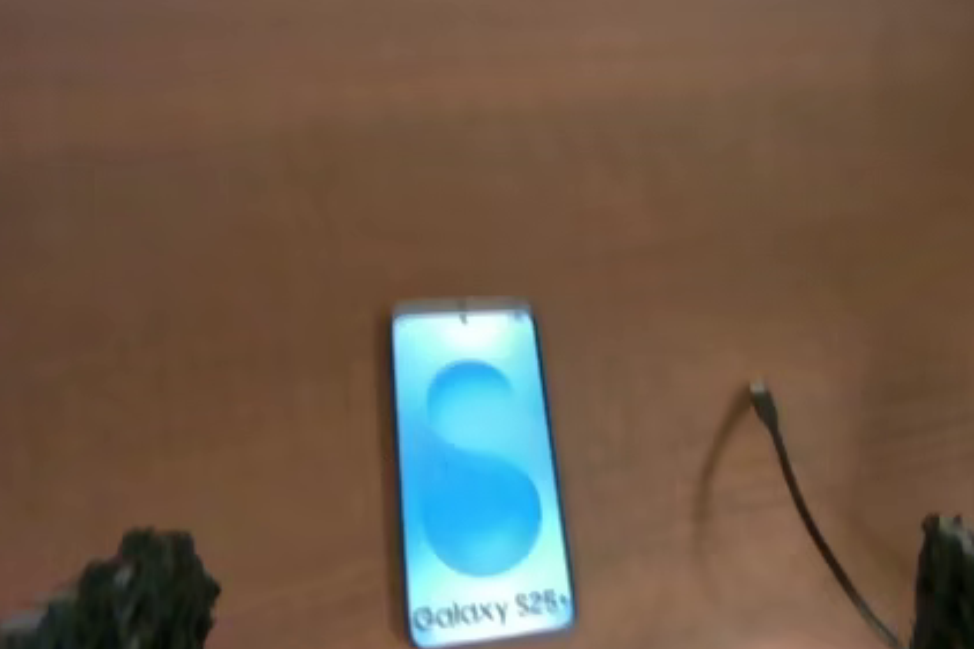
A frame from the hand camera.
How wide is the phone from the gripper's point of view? approximately 73 mm
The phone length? approximately 164 mm
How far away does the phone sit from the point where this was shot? approximately 339 mm
